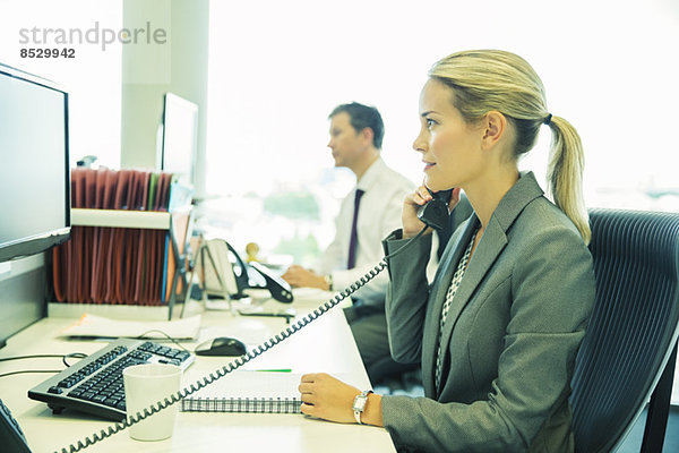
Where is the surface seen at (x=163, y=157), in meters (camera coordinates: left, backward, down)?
(0.60, -2.11, -0.23)

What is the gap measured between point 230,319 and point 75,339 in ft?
1.58

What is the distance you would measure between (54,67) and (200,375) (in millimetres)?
1721

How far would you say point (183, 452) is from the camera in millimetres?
867

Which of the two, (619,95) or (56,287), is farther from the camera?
(619,95)

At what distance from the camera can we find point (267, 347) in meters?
1.11

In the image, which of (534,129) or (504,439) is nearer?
(504,439)

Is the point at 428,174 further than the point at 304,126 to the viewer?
No

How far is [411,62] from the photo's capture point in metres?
3.62

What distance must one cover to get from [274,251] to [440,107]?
2.60m

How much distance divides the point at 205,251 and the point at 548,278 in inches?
46.6

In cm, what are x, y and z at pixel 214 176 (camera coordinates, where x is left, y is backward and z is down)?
(75, -371, -30)

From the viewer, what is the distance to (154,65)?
10.9 ft

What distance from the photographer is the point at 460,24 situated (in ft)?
11.8

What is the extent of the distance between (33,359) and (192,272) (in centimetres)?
67

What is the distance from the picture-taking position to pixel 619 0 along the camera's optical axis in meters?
3.51

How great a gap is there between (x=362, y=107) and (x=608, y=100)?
57.9 inches

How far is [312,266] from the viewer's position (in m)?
3.27

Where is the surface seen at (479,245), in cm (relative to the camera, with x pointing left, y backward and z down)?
(-28, -123, 4)

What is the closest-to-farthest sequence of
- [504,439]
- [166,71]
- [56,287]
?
[504,439], [56,287], [166,71]

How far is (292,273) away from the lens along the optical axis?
232 centimetres

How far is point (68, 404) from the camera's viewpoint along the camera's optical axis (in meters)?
0.97

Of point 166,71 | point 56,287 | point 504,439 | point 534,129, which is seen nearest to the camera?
point 504,439
